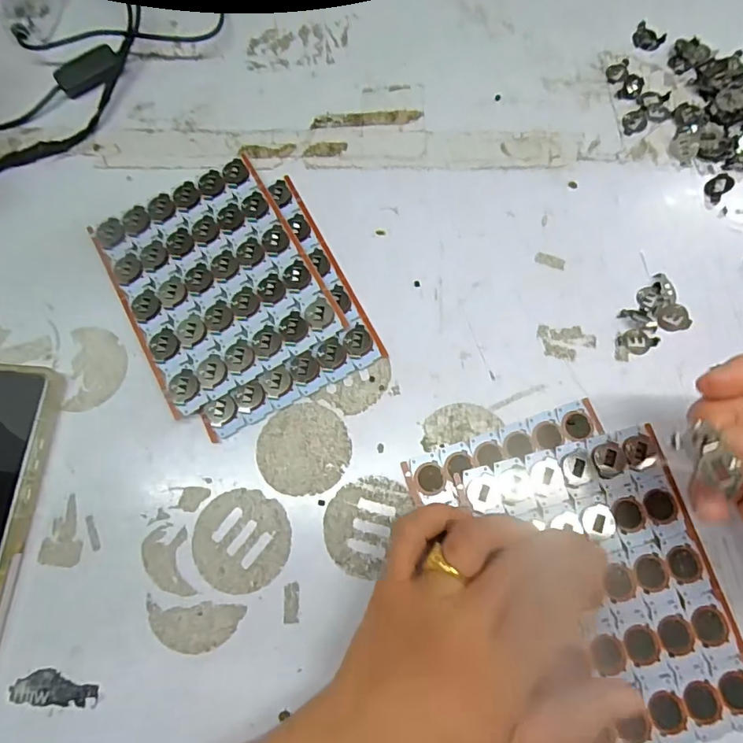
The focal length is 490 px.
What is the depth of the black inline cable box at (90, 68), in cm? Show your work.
Edges: (58, 87), (117, 54)
True span: about 5.1 cm
Apparent span = sqrt((117 - 58)^2 + (87 - 54)^2) = 68 px
Depth = focal length * true span / apparent span = 490 * 5.1 / 68 = 36.8 cm
